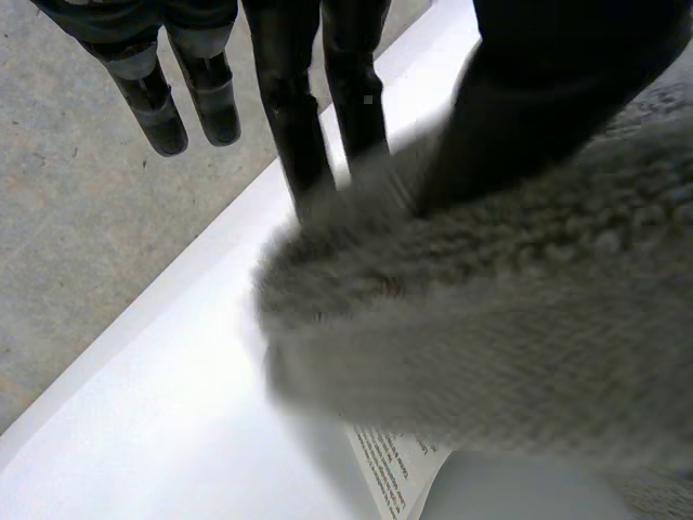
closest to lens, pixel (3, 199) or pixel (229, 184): pixel (3, 199)
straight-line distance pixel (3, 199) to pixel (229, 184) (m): 0.226
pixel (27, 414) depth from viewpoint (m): 0.444
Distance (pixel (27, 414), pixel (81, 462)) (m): 0.202
